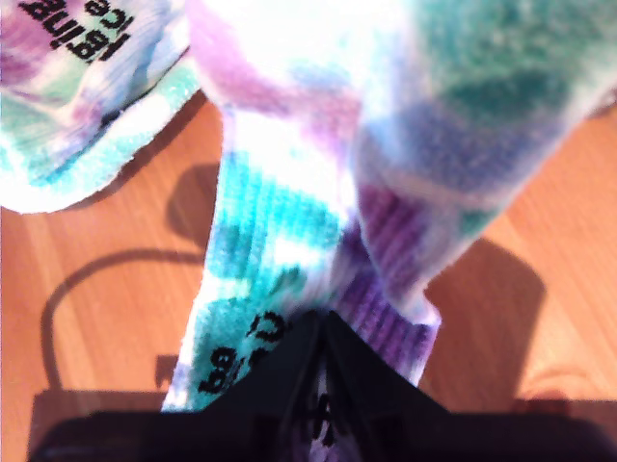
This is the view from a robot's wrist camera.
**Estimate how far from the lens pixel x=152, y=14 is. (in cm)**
14.6

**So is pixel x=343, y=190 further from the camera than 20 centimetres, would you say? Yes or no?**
No

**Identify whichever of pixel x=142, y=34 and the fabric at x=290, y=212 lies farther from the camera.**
pixel x=142, y=34

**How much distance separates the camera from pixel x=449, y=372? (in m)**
0.132

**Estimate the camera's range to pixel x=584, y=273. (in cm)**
13.7

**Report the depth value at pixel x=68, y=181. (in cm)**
13.0

